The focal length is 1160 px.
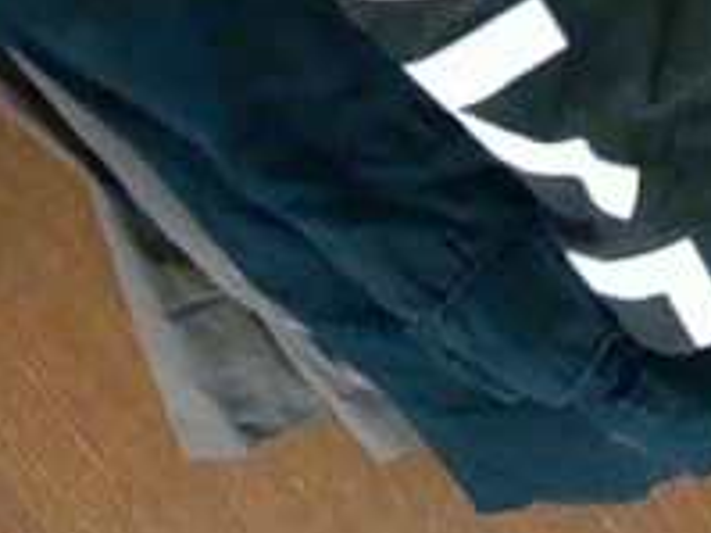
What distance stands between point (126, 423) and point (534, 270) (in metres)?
0.142

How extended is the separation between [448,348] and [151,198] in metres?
0.095

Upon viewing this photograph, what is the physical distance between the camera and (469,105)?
0.263 m

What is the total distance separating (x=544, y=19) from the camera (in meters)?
0.256

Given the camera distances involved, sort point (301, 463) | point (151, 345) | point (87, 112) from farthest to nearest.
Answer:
point (301, 463) > point (151, 345) > point (87, 112)

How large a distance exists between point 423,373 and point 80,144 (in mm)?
119

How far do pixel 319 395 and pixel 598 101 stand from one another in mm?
142

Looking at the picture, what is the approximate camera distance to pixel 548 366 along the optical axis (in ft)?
0.999

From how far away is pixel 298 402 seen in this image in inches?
14.15

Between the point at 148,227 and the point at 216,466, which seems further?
the point at 216,466

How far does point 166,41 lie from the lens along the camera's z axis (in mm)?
290

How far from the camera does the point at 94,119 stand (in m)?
0.329

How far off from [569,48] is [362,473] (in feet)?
0.580

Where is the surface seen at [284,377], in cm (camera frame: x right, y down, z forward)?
(-2.0, 3.2, 35.4)

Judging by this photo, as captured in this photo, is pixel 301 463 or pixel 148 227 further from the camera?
pixel 301 463

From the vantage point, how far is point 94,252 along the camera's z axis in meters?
0.365

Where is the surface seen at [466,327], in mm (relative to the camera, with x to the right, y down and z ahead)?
(29, 15, 300)

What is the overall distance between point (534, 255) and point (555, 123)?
0.154 ft

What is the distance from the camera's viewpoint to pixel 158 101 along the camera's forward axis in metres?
0.294

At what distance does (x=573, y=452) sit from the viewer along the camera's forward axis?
32.4 centimetres

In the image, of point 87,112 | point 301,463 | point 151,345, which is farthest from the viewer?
point 301,463

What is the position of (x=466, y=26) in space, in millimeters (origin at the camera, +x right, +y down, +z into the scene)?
(25, -54, 256)
